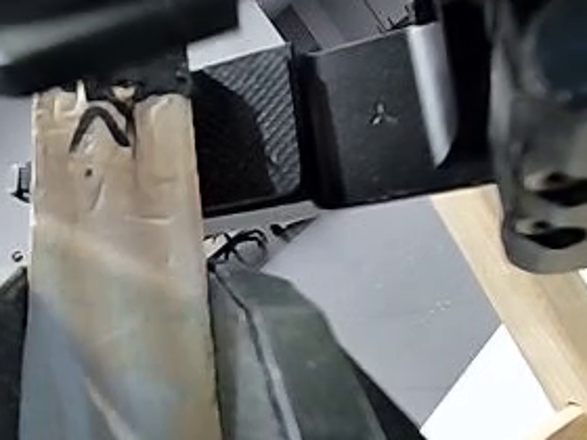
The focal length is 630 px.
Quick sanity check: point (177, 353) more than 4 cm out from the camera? yep
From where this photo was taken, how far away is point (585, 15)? 8.6 cm
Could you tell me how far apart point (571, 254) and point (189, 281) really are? 5.4 cm
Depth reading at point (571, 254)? 10.0 cm
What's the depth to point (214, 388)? 8.5 cm
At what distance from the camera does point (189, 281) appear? 9.1 cm
